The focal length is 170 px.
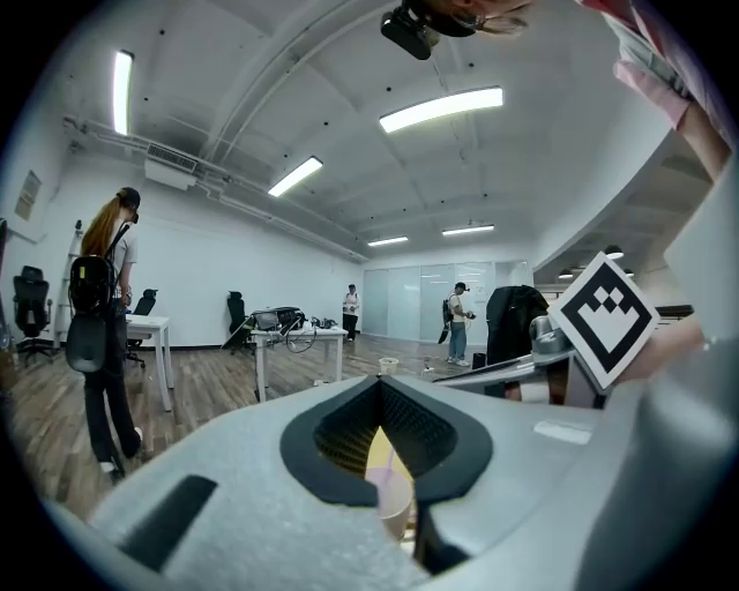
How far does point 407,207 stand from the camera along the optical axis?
412.7 cm

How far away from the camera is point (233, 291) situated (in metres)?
2.826

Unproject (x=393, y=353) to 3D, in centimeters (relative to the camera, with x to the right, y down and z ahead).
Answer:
(42.3, 127.0, 348.7)

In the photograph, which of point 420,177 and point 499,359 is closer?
point 499,359

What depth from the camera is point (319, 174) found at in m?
2.978

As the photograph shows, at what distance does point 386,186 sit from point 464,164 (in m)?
1.631

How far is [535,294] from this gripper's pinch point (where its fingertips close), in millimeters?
1104

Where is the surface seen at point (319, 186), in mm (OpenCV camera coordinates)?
(-1155, -2302, 3327)

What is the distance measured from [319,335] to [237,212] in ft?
10.657

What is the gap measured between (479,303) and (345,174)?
4408 mm

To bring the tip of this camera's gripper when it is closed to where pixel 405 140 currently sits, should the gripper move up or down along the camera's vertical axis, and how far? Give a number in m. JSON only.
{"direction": "up", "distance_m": 2.459}

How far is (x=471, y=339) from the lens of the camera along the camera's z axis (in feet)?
13.696

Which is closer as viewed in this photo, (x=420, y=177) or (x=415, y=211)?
(x=420, y=177)

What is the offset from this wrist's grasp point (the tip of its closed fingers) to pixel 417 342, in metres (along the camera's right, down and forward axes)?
(1.241, 1.335, 4.582)

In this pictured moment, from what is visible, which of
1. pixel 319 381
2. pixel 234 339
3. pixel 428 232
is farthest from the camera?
pixel 428 232

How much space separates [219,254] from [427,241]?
16.988ft

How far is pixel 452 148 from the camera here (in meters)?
2.224

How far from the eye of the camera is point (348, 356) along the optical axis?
3.154m

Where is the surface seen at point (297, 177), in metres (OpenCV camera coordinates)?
(-1.049, -1.612, 2.047)

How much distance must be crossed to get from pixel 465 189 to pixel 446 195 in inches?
18.16

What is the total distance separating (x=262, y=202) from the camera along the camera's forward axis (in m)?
3.008

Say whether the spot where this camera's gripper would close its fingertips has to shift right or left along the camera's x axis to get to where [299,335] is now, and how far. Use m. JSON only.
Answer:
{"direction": "left", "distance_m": 0.654}

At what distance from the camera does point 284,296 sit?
3.749m

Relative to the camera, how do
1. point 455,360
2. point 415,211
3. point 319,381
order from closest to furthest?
point 319,381
point 455,360
point 415,211

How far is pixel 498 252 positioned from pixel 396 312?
337.0 cm

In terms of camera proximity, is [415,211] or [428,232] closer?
[415,211]

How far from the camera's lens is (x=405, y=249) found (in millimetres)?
5312
